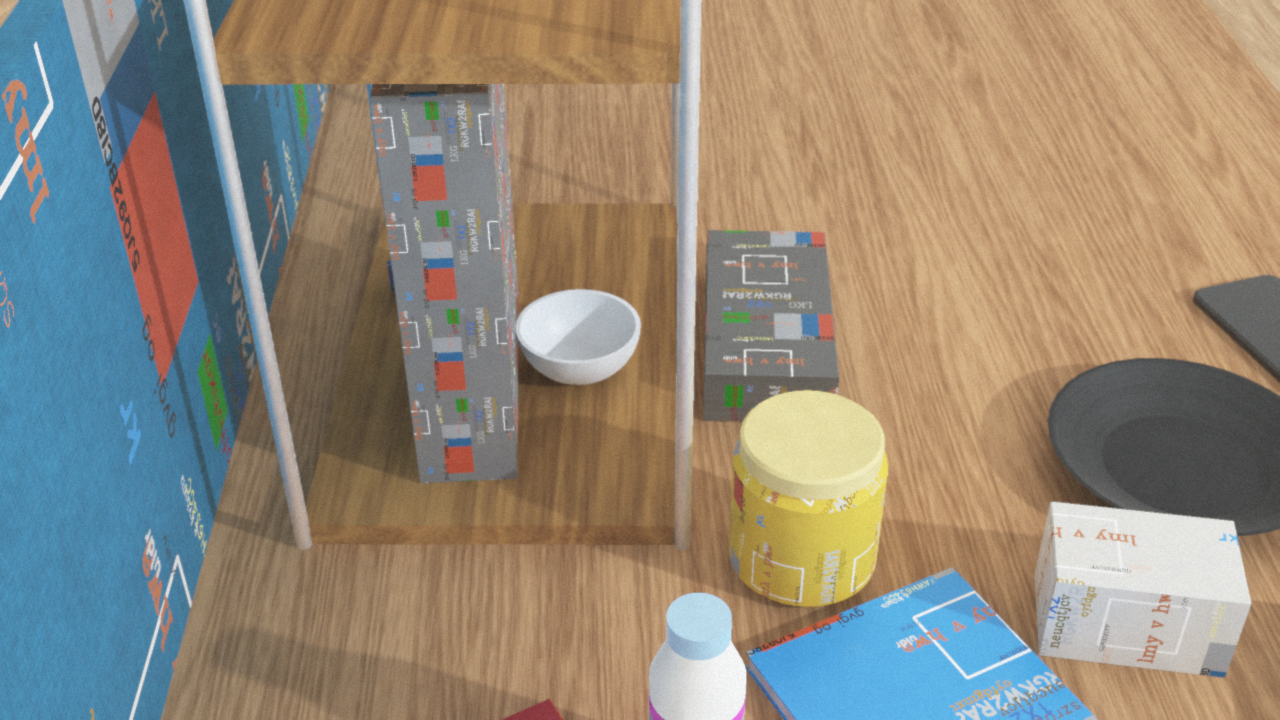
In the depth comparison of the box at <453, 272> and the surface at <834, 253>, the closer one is the box at <453, 272>.
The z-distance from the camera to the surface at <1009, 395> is 39.9 inches.
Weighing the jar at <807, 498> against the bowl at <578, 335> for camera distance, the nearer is the jar.
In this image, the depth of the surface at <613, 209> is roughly 46.3 inches.
